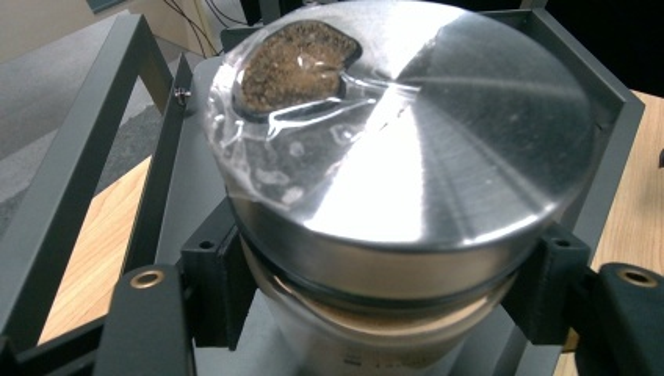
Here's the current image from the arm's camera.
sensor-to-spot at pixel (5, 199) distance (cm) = 112.9
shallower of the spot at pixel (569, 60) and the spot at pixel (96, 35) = spot at pixel (569, 60)
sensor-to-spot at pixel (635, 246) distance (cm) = 28.0
